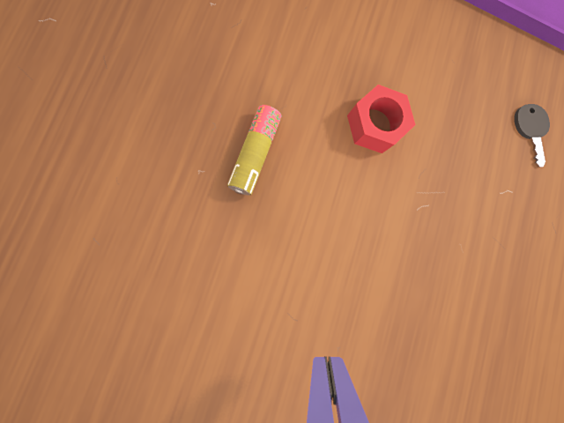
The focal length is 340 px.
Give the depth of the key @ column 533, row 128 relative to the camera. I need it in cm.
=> 22.5 cm
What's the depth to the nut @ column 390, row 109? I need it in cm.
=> 20.7 cm
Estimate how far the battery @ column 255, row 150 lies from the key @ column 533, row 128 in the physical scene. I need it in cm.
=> 18.7 cm
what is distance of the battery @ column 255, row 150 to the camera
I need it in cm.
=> 18.5 cm
